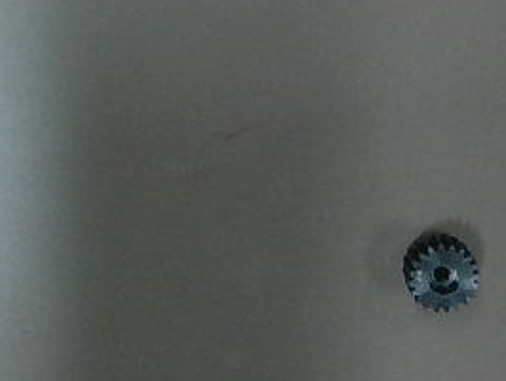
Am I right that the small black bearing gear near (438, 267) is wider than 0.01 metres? Yes.
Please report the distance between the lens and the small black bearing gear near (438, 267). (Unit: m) 0.264
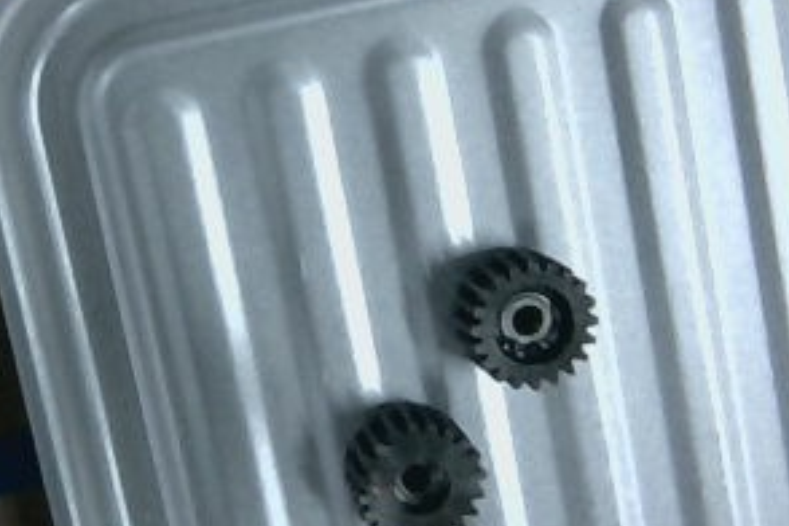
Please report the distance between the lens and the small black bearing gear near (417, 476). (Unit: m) 0.207
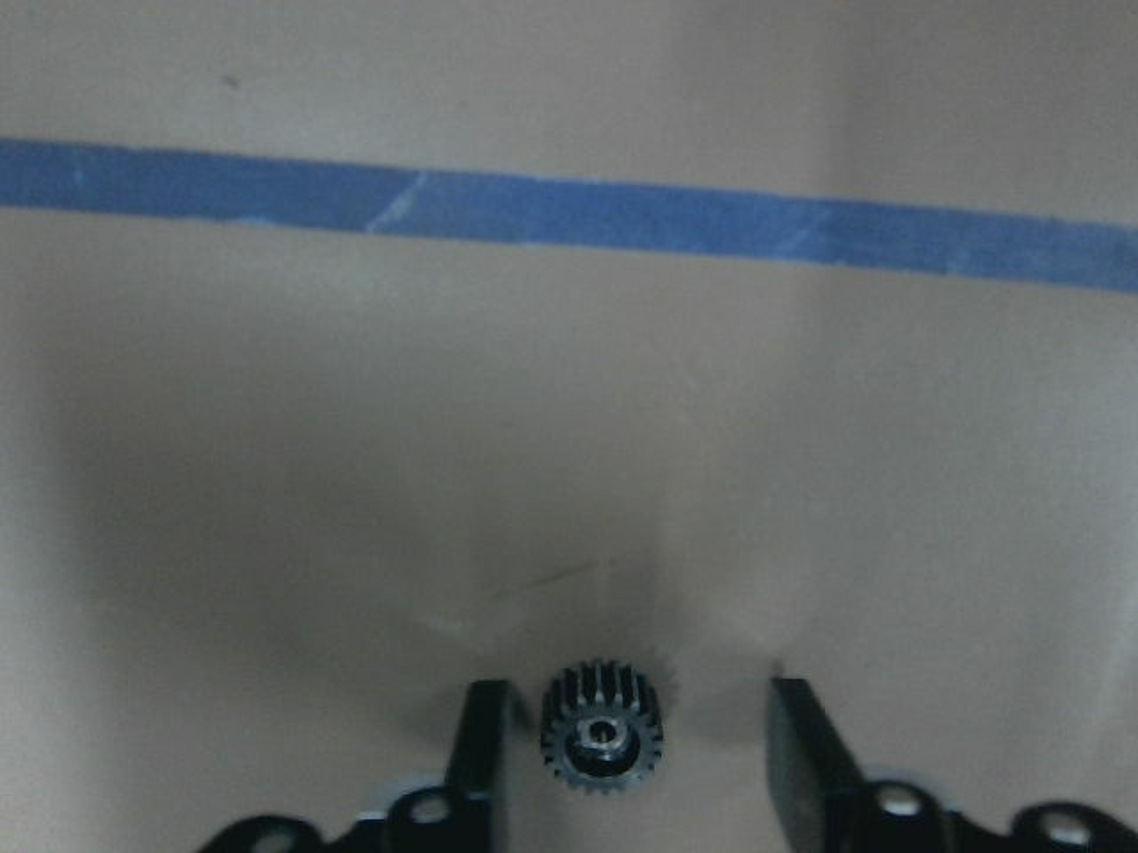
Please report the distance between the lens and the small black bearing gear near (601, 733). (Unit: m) 0.148
